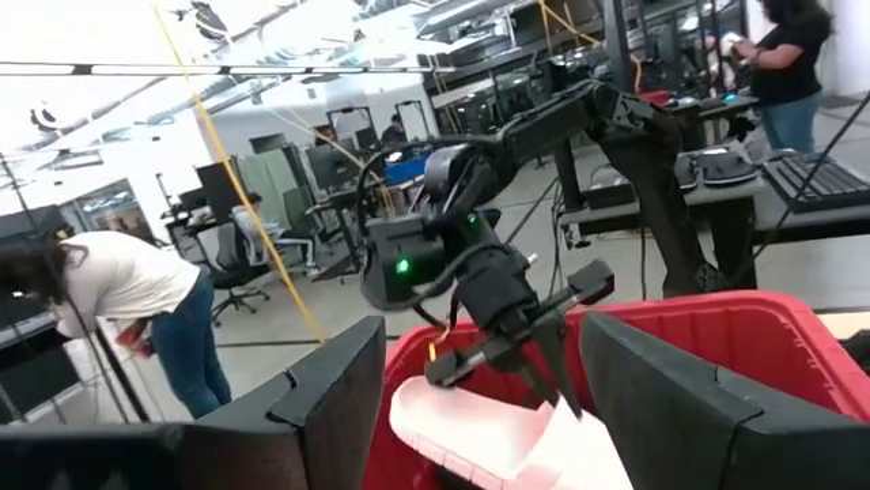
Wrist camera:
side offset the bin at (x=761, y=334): Right: 30.5cm.
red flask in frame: False.
